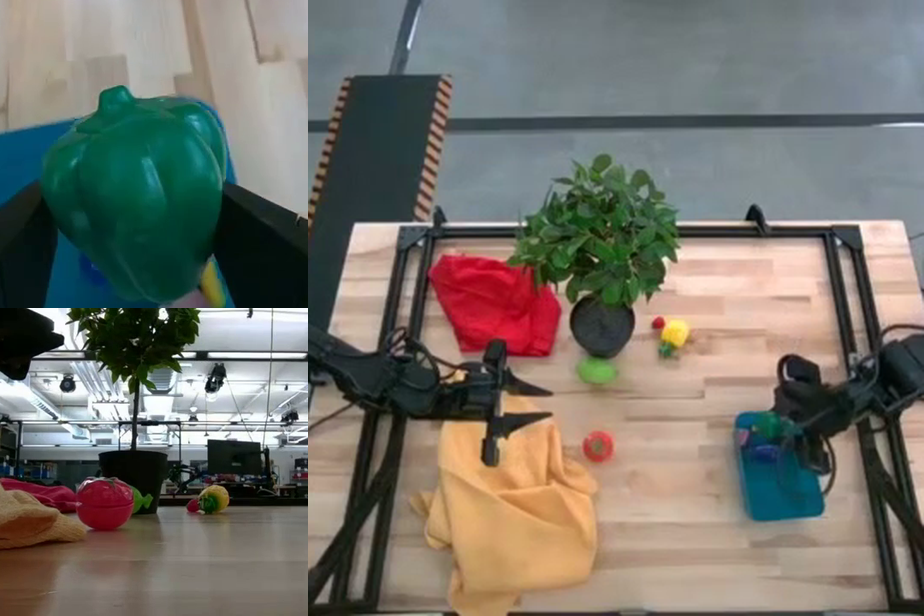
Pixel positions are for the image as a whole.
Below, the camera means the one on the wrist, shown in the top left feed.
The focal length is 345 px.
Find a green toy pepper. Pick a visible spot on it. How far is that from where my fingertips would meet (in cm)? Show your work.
Where the fingertips would meet: pixel (139, 188), depth: about 10.9 cm
Green toy pepper: pixel (134, 194), depth: about 7.3 cm
Forward = object depth - fingertip depth = 7.3 - 10.9 = -3.6 cm
Right of the fingertips: about -0.5 cm
Down from the fingertips: about -0.5 cm
Total distance = sqrt(forward^2 + right^2 + down^2) = sqrt((-3.6)^2 + (-0.5)^2 + (-0.5)^2) = 3.7 cm
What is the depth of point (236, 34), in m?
0.24
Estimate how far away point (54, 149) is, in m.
0.09
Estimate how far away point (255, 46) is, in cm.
23.5
